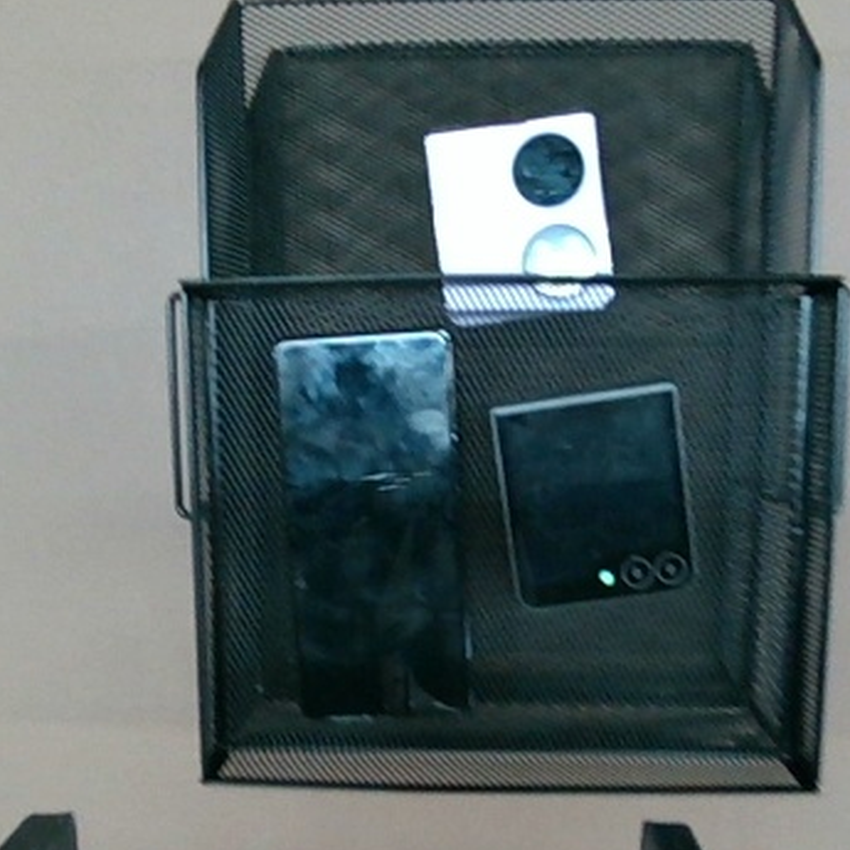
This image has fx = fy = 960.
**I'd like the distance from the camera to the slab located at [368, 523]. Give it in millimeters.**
approx. 413 mm

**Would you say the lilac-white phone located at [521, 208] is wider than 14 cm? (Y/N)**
N

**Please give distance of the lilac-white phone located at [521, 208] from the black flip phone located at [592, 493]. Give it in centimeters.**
approx. 13.2 cm

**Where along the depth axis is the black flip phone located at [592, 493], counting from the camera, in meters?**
approx. 0.385 m

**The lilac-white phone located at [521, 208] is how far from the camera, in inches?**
approx. 16.4 in

